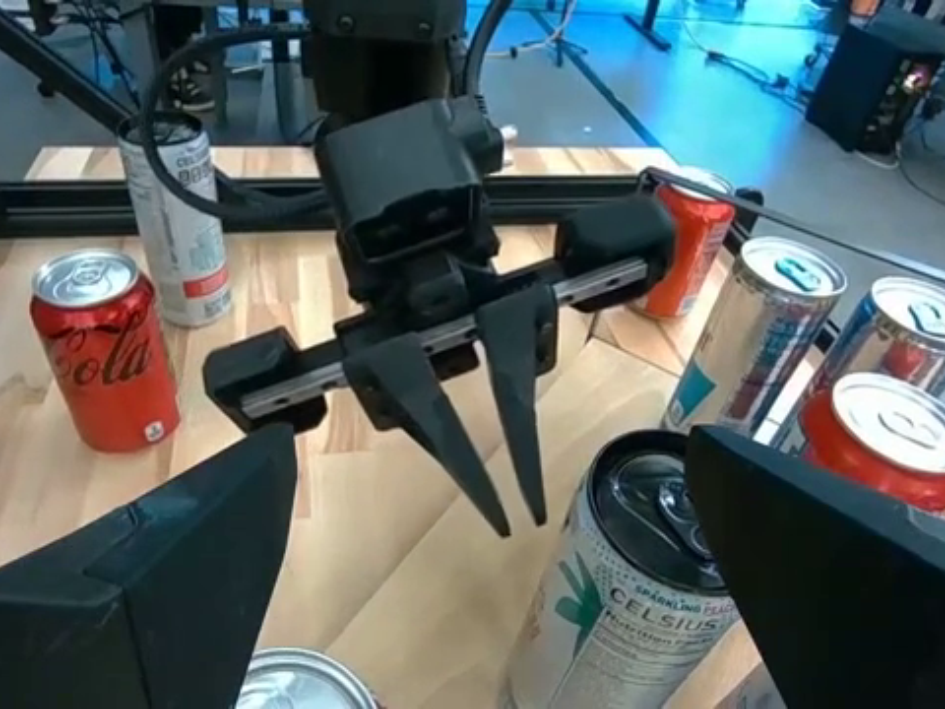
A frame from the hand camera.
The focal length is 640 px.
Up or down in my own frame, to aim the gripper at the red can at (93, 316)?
down

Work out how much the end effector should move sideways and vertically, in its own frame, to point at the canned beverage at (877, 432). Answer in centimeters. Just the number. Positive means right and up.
16.4, -6.6

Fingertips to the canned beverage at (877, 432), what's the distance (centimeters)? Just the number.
22.1

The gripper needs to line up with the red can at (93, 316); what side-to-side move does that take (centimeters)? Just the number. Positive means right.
-20.0

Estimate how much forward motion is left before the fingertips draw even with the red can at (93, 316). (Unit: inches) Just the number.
9.0

